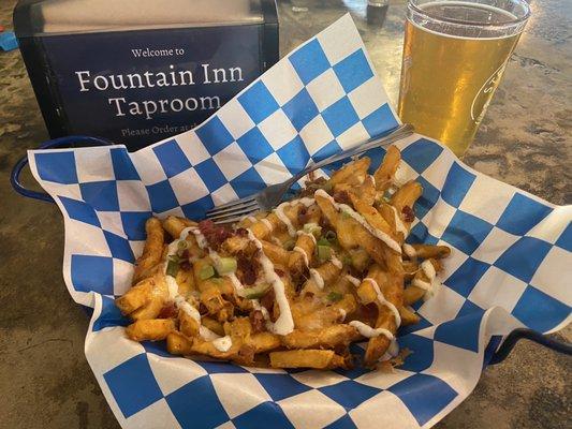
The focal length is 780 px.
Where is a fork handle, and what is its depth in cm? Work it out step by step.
Pixel: (360, 149)
Endpoints: (291, 179), (412, 127)
Size in pixels = sqrt((412 - 291)**2 + (179 - 127)**2) = 132 px
Real size ~ 9.5 cm
Distance from the camera = focal length * real size / size in pixels = 780 * 9.5 / 132 = 56.1 cm
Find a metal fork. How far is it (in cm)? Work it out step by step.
Pixel: (283, 188)
Endpoints: (206, 218), (412, 126)
Size in pixels = sqrt((412 - 206)**2 + (218 - 126)**2) = 226 px
Real size ~ 16.0 cm
Distance from the camera = focal length * real size / size in pixels = 780 * 16.0 / 226 = 55.2 cm
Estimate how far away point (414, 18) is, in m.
0.578
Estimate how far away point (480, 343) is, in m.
0.420
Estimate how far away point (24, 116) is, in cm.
72.6
